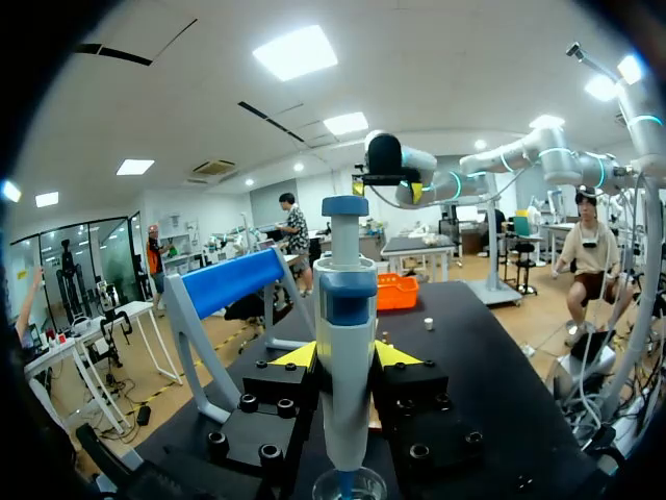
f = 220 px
In terms of distance to the camera, between the pipette at (346,345) and the surface at (283,144) the larger belongs to the surface at (283,144).
Looking through the camera, the surface at (389,219) is about 5.3 meters away.
Between the surface at (270,81) and the surface at (531,235), the nearer to the camera turns out to be the surface at (270,81).
From the surface at (322,129) to the surface at (295,115) it is 0.7 meters.
Comparing the surface at (322,129) with the surface at (295,115), the nearer to the camera is the surface at (295,115).
The 3D distance between the pipette at (346,345) and the surface at (283,144) comes to 4.0 meters.
